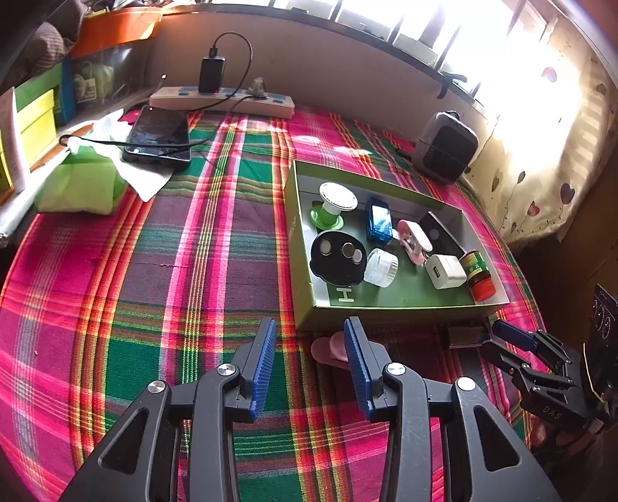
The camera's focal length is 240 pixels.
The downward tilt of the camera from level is 47 degrees.
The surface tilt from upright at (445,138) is 5 degrees.
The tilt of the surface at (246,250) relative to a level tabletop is 0 degrees.
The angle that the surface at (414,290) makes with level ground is 1 degree.
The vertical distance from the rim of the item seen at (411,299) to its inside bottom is 36 mm.
